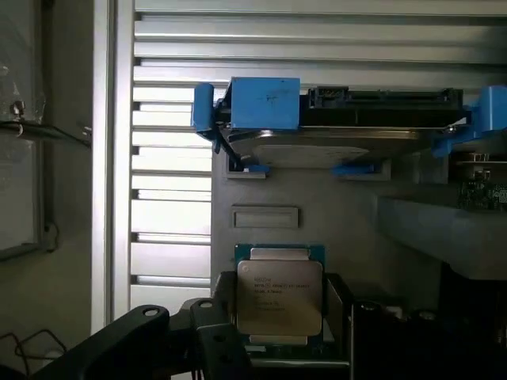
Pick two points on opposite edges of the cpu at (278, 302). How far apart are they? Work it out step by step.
Physical span ≈ 4.4 cm
Edges: (278, 343), (279, 246)
Apparent span = √((279 − 278)² + (343 − 246)²) = 97 px
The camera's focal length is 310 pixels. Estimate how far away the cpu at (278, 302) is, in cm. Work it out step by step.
Distance = focal length × physical span / apparent span = 310 × 4.4 / 97 = 14.1 cm
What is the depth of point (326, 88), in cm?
12.0
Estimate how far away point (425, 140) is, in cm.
13.3
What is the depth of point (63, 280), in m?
1.150
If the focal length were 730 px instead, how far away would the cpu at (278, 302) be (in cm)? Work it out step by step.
Distance = focal length × physical span / apparent span = 730 × 4.4 / 97 = 33.1 cm
